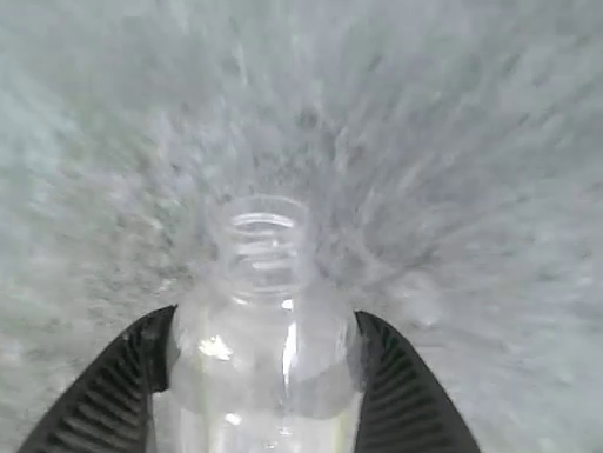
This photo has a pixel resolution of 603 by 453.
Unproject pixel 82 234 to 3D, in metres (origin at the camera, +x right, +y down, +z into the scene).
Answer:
(-0.071, 0.003, 0.170)

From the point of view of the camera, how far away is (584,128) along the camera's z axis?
16.7 cm

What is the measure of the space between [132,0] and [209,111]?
3.6 centimetres

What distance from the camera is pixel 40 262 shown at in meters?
0.17

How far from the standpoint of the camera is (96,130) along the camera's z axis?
0.16m

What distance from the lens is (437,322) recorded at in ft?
0.62

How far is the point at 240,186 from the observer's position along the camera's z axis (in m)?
0.17

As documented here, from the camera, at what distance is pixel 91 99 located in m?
0.15

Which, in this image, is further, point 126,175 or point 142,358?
point 126,175

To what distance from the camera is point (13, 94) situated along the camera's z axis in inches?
6.06

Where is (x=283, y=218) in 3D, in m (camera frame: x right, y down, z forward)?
(-0.006, -0.003, 0.170)

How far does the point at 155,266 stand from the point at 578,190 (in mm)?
140

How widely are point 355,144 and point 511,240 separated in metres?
0.06

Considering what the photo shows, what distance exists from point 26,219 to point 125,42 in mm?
64

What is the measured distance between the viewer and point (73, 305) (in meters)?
0.18

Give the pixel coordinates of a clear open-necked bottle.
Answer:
(262,394)
